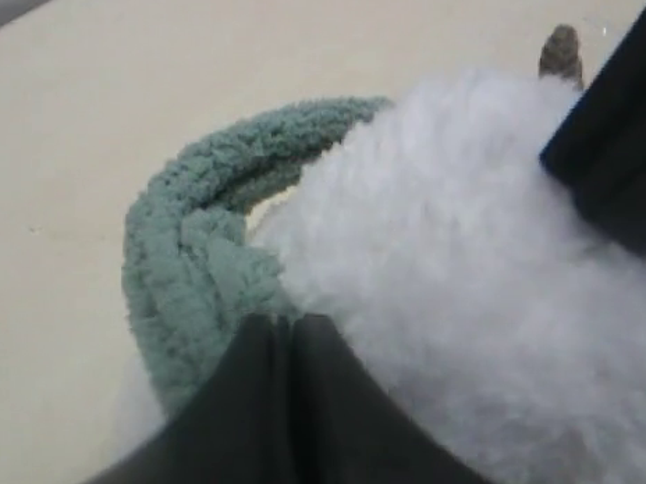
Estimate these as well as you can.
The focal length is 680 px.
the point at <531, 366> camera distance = 9.7 centimeters
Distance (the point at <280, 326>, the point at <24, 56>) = 37.4 centimeters
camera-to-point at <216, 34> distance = 41.6 centimeters
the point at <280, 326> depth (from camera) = 11.1 centimeters
